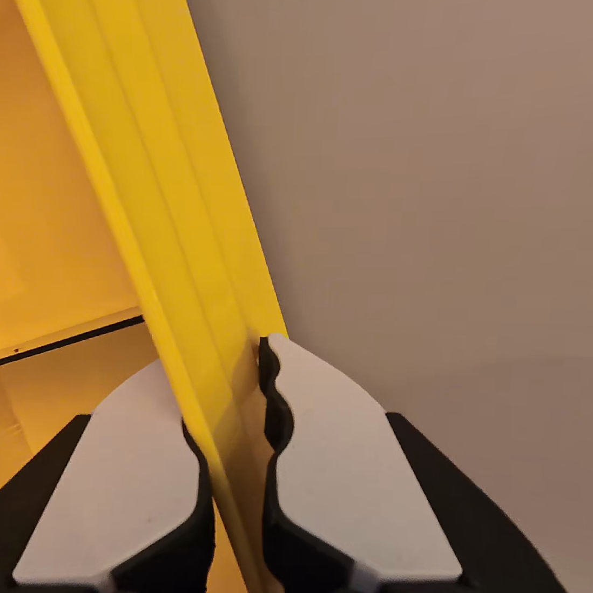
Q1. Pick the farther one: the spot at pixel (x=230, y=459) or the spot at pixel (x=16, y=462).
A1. spot at pixel (x=16, y=462)

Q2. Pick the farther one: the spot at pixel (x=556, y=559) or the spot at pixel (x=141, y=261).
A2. spot at pixel (x=556, y=559)

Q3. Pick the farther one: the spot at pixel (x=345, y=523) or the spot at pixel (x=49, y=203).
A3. spot at pixel (x=49, y=203)

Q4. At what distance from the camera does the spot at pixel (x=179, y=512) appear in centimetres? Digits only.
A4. 6.6

